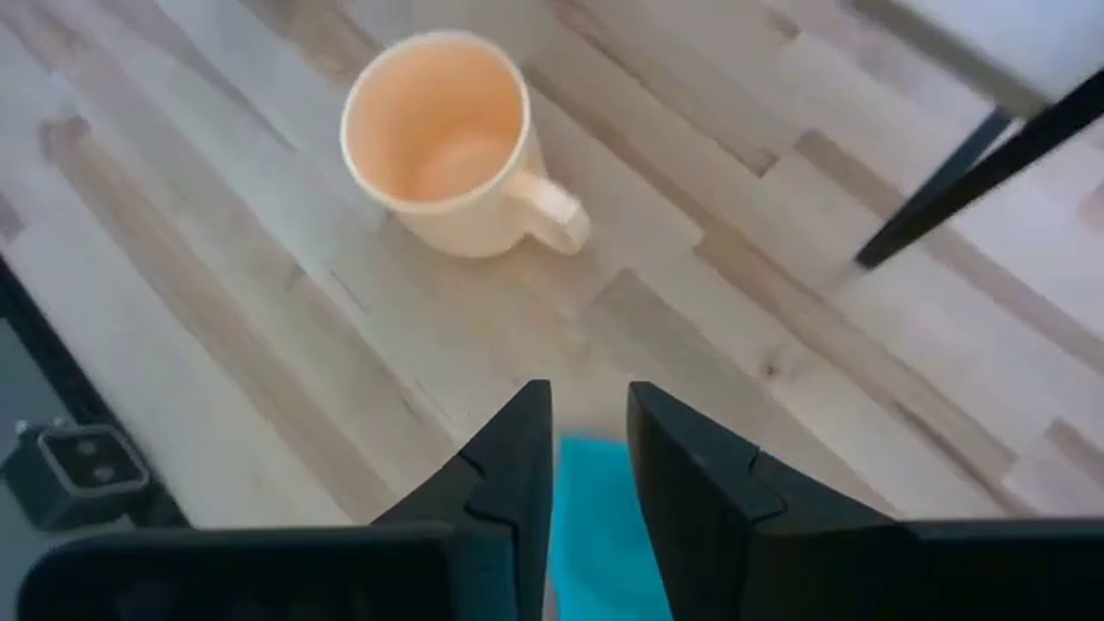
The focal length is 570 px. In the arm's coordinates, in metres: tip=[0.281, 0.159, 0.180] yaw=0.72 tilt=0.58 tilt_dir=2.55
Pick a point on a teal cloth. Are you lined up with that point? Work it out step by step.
Teal cloth: at (608, 580)
Where the gripper would land: (631, 414)
Gap right in the picture ≈ -0.013 m
Gap up in the picture ≈ -0.077 m
Picture right, in the arm's axes = (cos(yaw), sin(yaw)) = (cos(0.72), sin(0.72)) = (0.752, 0.659)
Picture up, in the arm's axes = (-sin(yaw), cos(yaw)) = (-0.659, 0.752)
Move = gap right × picture right + gap up × picture up = -0.013 × (0.752, 0.659) + (-0.077) × (-0.659, 0.752) = (0.041, -0.066) m
New position = tip + move = (0.281, 0.159) + (0.041, -0.066) = (0.322, 0.093) m
Length of the move = √(0.041² + (-0.066)²) = 0.078 m
Lined up (within 0.02 m)? 0.078 ≥ 0.02, so no
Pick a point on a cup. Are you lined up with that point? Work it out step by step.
Cup: at (439, 131)
Where the gripper would land: (631, 414)
Gap right in the picture ≈ -0.100 m
Gap up in the picture ≈ 0.153 m
Picture right, in the arm's axes = (cos(yaw), sin(yaw)) = (cos(0.72), sin(0.72)) = (0.752, 0.659)
Picture up, in the arm's axes = (-sin(yaw), cos(yaw)) = (-0.659, 0.752)
Move = gap right × picture right + gap up × picture up = -0.100 × (0.752, 0.659) + 0.153 × (-0.659, 0.752) = (-0.176, 0.049) m
New position = tip + move = (0.281, 0.159) + (-0.176, 0.049) = (0.105, 0.208) m
Length of the move = √((-0.176)² + 0.049²) = 0.183 m
Lined up (within 0.02 m)? 0.183 ≥ 0.02, so no
